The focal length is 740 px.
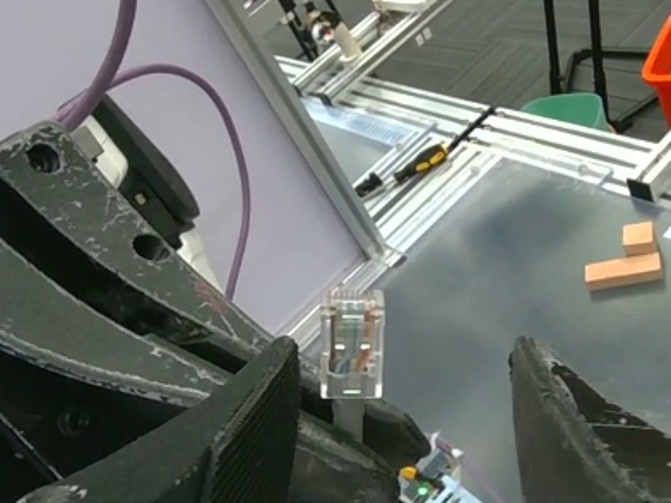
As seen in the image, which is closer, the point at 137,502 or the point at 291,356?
the point at 137,502

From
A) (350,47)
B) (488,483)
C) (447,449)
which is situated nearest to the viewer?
(488,483)

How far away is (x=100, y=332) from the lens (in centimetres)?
16.5

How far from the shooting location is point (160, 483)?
3.10 inches

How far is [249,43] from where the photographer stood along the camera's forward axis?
0.786 m

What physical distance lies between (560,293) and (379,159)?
0.437 meters

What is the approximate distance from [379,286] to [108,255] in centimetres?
75.7

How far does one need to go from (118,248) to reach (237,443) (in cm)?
9.6

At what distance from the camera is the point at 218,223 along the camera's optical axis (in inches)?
33.58

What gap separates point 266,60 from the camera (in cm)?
79.5

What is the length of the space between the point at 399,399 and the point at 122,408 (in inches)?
24.75

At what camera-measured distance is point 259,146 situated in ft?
2.791

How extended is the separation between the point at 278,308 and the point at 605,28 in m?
2.255

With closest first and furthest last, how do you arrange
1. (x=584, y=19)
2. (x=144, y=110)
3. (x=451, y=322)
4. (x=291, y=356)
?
1. (x=291, y=356)
2. (x=144, y=110)
3. (x=451, y=322)
4. (x=584, y=19)

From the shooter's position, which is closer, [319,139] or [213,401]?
[213,401]

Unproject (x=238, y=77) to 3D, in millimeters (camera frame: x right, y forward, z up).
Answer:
(-102, 811, 187)

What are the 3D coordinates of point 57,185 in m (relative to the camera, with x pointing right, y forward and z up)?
(-0.065, 0.181, 0.015)

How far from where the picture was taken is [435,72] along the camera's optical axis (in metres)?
2.992

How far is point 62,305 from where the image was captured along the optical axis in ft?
0.549

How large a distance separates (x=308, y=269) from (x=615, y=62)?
1954mm

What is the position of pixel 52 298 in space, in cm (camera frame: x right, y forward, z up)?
(-6.1, 16.7, -1.0)

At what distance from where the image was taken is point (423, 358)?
803 mm

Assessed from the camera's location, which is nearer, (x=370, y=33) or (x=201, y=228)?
(x=201, y=228)
